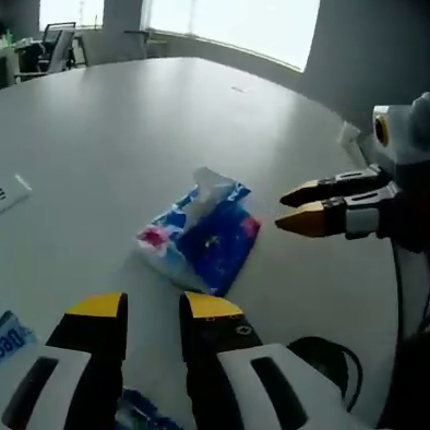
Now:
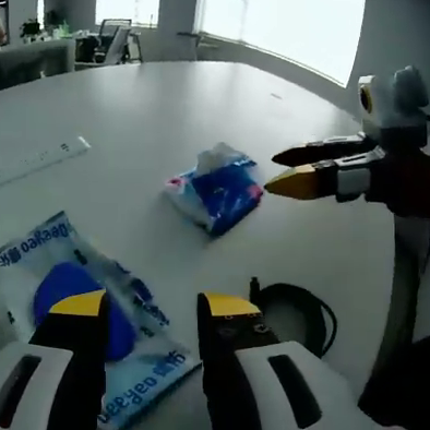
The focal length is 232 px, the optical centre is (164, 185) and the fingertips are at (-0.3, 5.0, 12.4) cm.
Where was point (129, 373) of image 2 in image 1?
out of view
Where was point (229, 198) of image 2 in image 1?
[226, 247]
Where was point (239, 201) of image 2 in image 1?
[238, 247]
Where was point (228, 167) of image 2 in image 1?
[220, 206]
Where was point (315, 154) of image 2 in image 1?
[326, 191]
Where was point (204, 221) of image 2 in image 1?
[197, 286]
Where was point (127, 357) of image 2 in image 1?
out of view
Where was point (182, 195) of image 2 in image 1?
[164, 258]
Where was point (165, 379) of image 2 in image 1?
out of view
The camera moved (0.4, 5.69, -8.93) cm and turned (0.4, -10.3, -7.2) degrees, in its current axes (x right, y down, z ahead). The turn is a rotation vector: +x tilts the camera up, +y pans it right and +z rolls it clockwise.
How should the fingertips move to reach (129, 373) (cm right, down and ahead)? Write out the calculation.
In image 1: out of view, so can't triangulate
Depth ≈ 14.3 cm
Right of the camera ≈ -2.9 cm
Down from the camera ≈ 15.5 cm
Offset = (right, down, depth) - fingertips = (-2.9, 15.5, 14.3) - (-0.3, 5.0, 12.4) = (-2.6, 10.5, 1.9) cm
Is that point where the fingertips would close? no
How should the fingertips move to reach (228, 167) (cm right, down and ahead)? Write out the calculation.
In image 1: (220, 206)
Lens distortion: small
Corrected for the turn = (220, 206) rotated by (-0.4, 10.3, 7.2) degrees = (263, 219)
Shift in y = 219 - 167 = 52 px
Pixels from centre = 219 - 185 = 34 px
Depth = (focal length · move down - pixels from centre · move ahead) / shift = (232 · 5.69 - 34 · (-8.93)) / 52 = (1320.08 - (-303.62)) / 52 = 1623.7 / 52 = 31.2 cm
Right of the camera ≈ 8.8 cm
Down from the camera ≈ -2.5 cm
Offset = (right, down, depth) - fingertips = (8.8, -2.5, 31.2) - (-0.3, 5.0, 12.4) = (9.1, -7.5, 18.8) cm
Is that point where the fingertips would close? no
